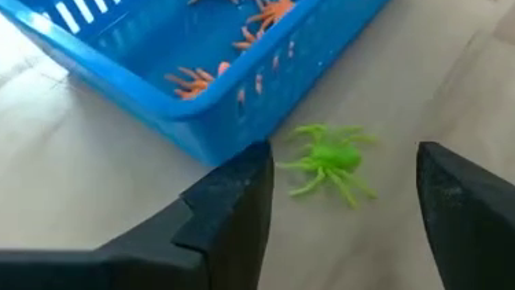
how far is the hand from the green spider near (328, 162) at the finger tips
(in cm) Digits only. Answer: 3.3
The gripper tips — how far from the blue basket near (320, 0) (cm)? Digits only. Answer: 4.1
